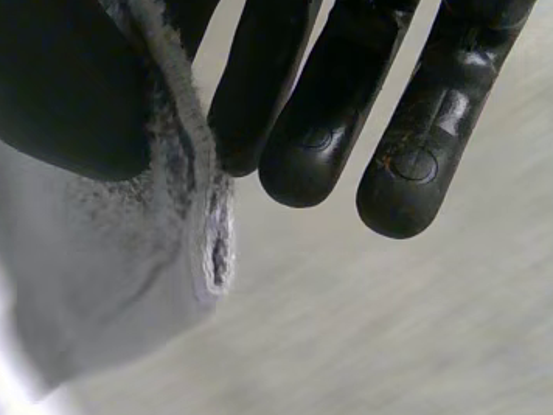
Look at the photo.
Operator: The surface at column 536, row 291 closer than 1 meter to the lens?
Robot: yes
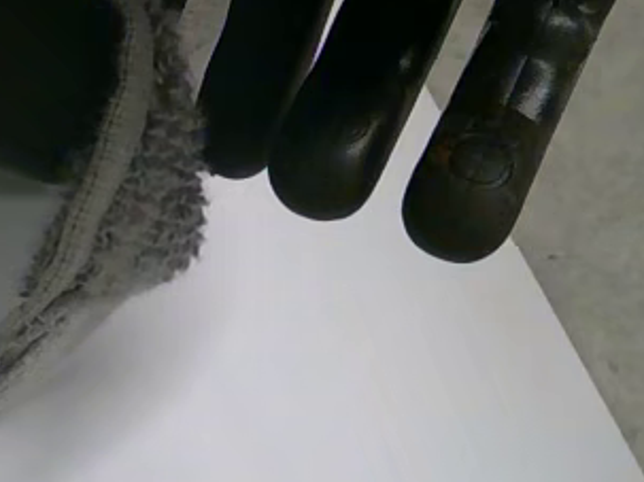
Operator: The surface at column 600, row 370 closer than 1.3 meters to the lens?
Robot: yes
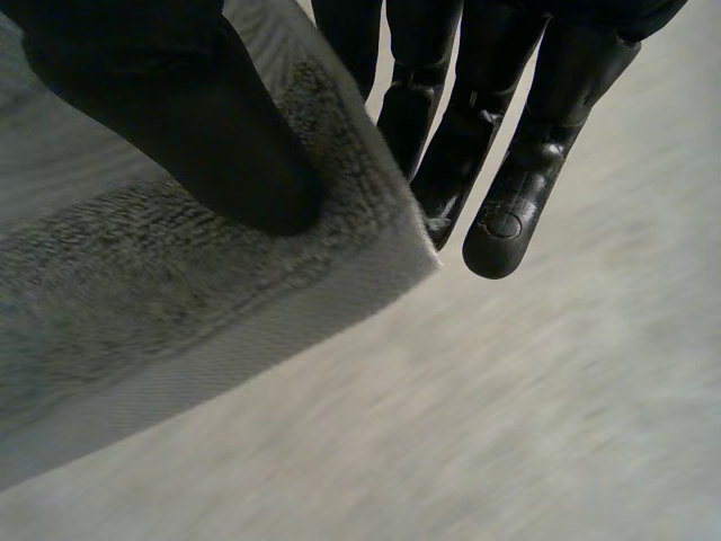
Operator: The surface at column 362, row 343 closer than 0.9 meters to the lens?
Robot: yes
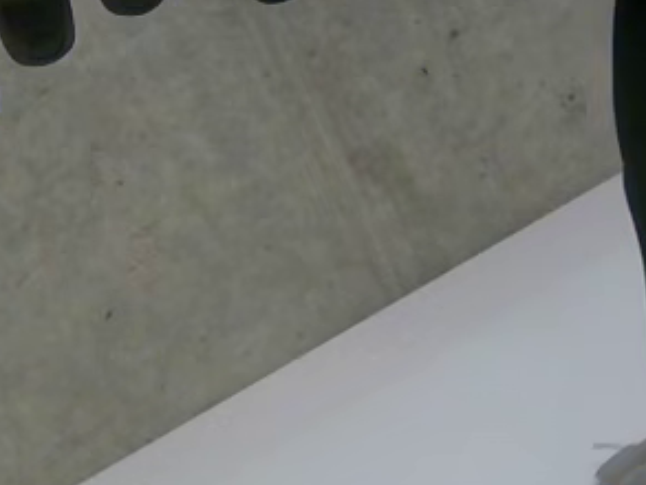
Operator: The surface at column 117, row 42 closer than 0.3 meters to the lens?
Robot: no
